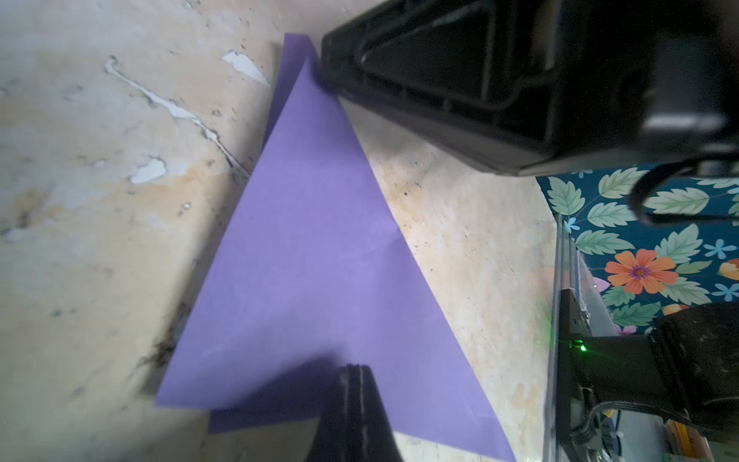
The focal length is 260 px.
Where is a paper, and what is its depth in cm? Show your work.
Pixel: (312, 260)
Edges: (170, 362), (407, 244)
Apparent size = sqrt((407 - 170)**2 + (362 - 244)**2) = 265 px
Physical size ~ 10.9 cm
Depth = focal length * physical size / apparent size = 260 * 10.9 / 265 = 10.7 cm
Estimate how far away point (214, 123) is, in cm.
9.5
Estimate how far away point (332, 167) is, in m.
0.117
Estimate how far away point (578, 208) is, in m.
0.469
